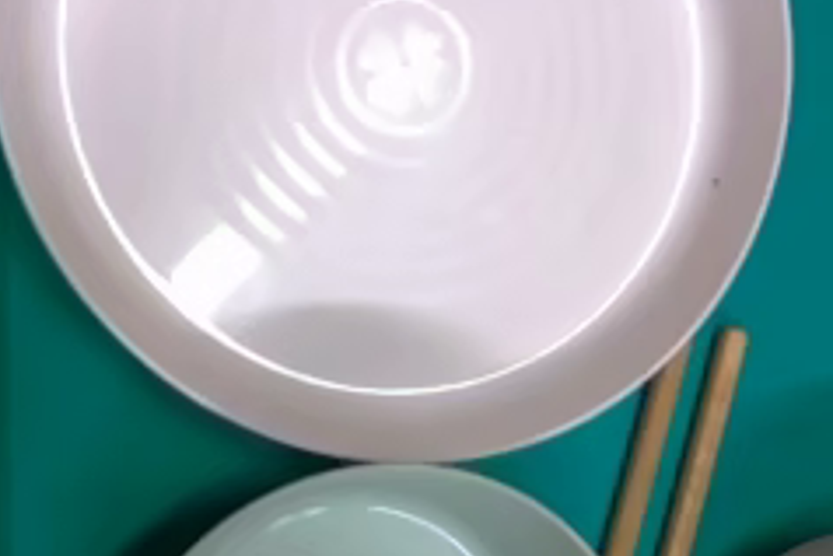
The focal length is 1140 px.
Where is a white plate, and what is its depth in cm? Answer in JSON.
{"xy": [390, 15], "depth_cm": 26.6}
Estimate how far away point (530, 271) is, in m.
0.282
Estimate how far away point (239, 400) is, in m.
0.253
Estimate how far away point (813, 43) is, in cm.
30.2
